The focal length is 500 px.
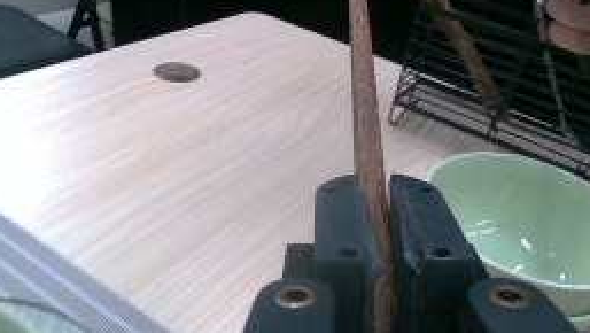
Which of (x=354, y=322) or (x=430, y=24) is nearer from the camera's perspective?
(x=354, y=322)

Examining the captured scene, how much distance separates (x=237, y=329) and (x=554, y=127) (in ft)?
1.437

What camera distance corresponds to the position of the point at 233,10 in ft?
5.170

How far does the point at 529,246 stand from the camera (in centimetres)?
32.4

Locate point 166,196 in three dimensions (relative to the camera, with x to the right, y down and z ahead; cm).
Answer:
(-9.4, 2.2, 37.4)

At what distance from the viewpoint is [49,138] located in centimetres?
41.3

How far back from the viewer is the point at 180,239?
1.111ft

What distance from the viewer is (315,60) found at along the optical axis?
0.636 m

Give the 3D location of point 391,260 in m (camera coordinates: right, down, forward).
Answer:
(0.017, 0.016, 0.085)

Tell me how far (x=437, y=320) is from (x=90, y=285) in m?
0.267

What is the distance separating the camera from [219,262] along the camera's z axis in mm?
325

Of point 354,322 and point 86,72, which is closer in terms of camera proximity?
point 354,322

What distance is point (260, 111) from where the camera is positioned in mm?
504

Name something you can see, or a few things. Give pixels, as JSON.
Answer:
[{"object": "chopstick", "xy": [370, 157]}]

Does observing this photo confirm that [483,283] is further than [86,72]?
No

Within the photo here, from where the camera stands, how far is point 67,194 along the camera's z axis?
14.19 inches

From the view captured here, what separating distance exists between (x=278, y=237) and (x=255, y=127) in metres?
0.153

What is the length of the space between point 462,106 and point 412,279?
529mm
